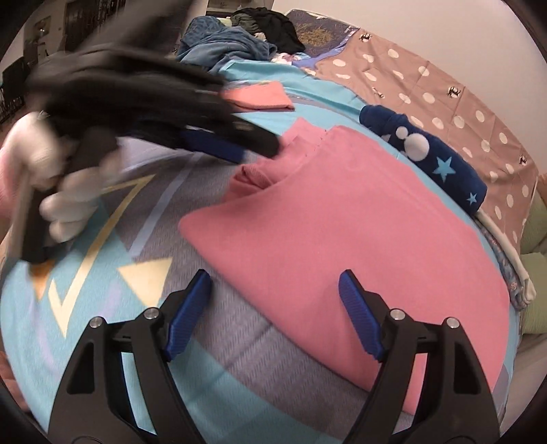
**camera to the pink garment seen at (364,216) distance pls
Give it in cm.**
17.1 centimeters.

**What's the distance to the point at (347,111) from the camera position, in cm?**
58.5 centimeters.

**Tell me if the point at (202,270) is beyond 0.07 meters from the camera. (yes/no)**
Yes.

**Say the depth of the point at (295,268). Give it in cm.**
12.6 centimeters.

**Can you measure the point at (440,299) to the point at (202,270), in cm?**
20.0 centimeters.

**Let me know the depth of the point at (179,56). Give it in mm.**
625 millimeters.

